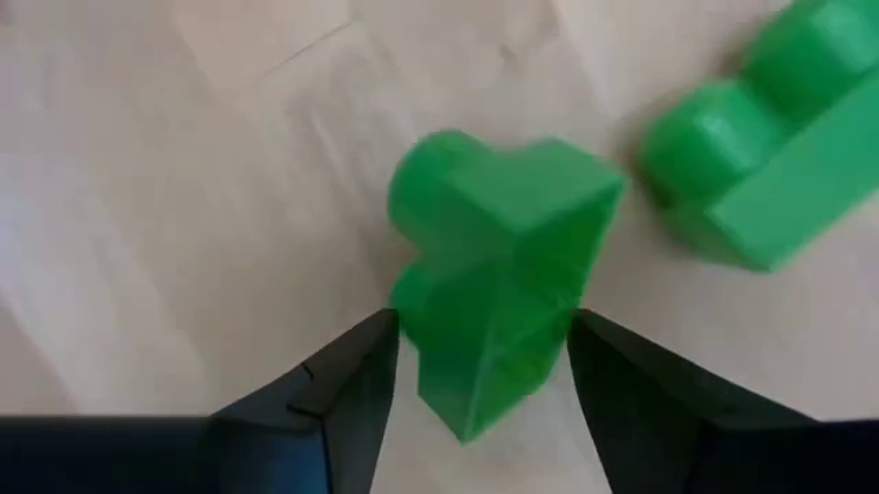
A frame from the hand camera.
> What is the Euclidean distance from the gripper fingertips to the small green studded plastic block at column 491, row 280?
approx. 3 centimetres
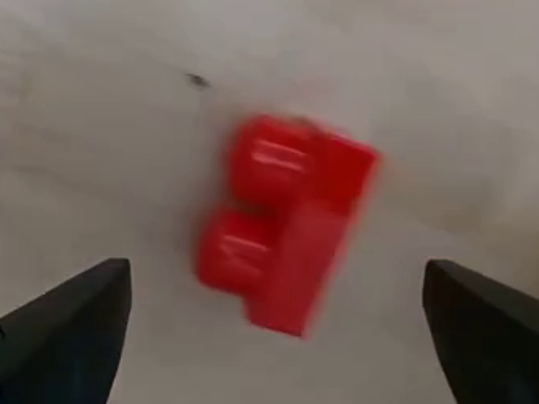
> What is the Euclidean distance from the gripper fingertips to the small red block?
approx. 5 centimetres
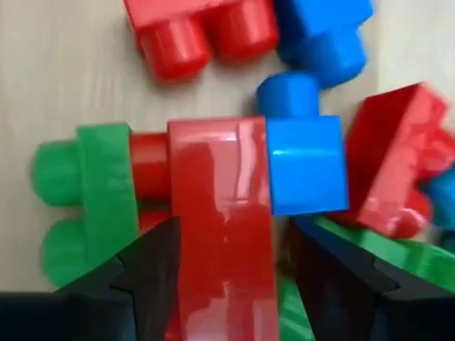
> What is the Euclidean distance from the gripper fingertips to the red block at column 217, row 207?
approx. 1 centimetre
